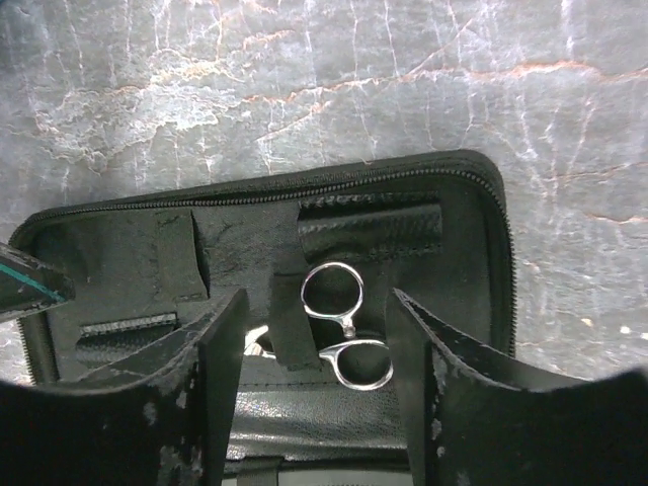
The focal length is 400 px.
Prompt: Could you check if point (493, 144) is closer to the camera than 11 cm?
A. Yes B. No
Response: B

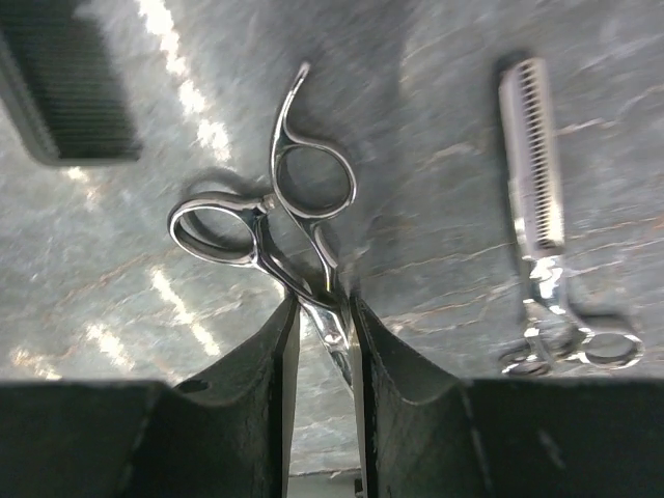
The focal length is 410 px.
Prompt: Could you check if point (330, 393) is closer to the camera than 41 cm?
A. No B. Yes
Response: B

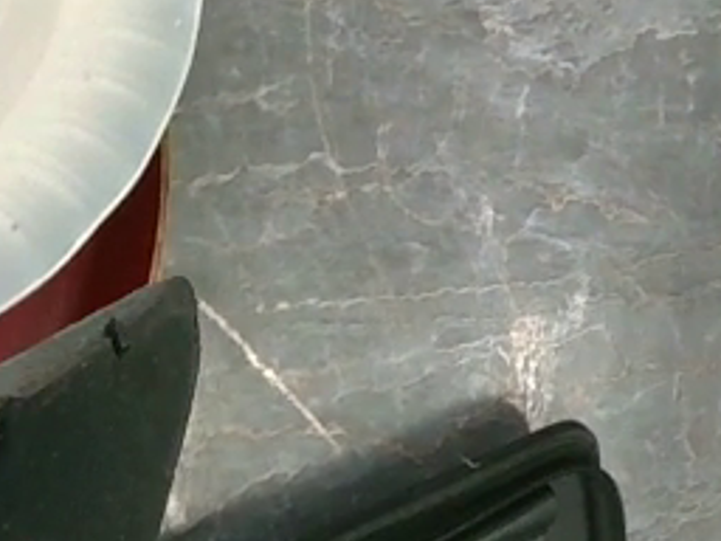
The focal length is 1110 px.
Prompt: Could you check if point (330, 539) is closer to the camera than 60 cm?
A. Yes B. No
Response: A

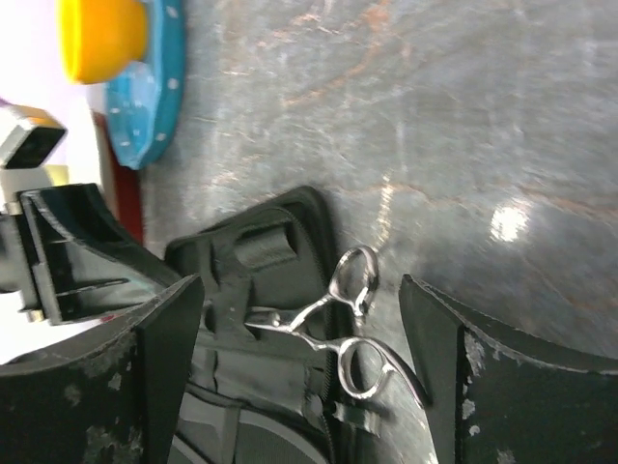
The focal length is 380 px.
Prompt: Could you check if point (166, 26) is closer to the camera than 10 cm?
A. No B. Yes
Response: A

